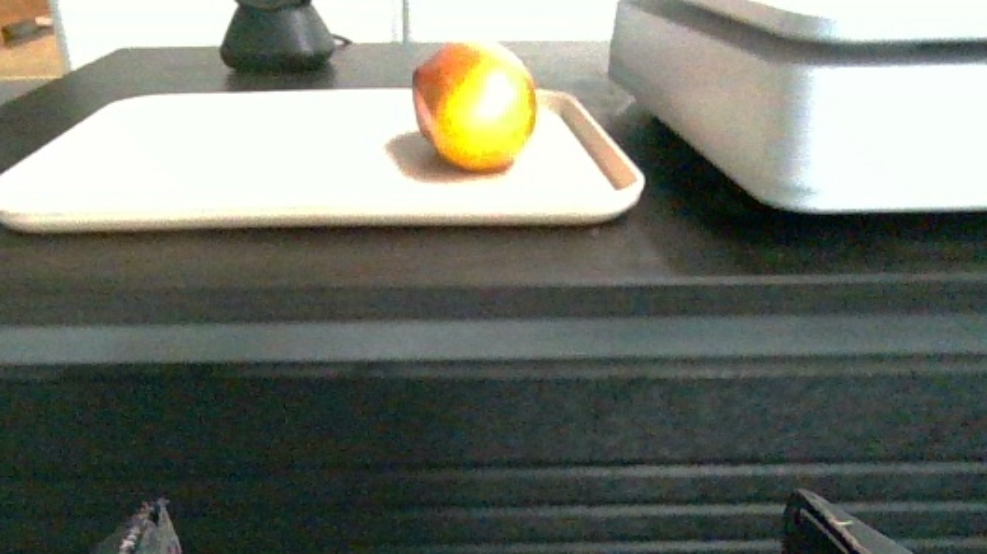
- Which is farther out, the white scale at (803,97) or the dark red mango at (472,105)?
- Looks like the dark red mango.
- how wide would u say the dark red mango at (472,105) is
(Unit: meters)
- Probably around 0.063 meters.
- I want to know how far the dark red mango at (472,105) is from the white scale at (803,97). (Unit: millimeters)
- Estimated: 147 millimeters.
